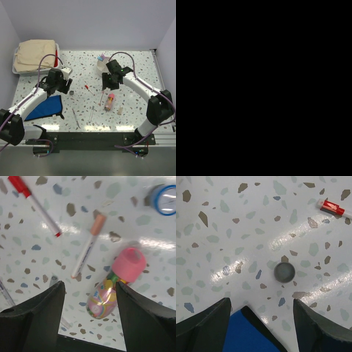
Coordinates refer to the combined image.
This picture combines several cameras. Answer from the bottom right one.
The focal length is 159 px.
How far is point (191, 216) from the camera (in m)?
0.255
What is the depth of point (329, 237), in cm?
24.9
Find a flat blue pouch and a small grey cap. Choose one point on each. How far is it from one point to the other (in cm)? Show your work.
Flat blue pouch: at (251, 347), depth ≈ 25.9 cm
Small grey cap: at (284, 272), depth ≈ 25.2 cm
Offset in the image plane ≈ 13.3 cm
Depth offset = 25.9 − 25.2 = 0.7 cm
Distance = √(offset in the image plane² + depth offset²) = √(13.3² + 0.7²) = 13.3 cm
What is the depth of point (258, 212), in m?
0.251
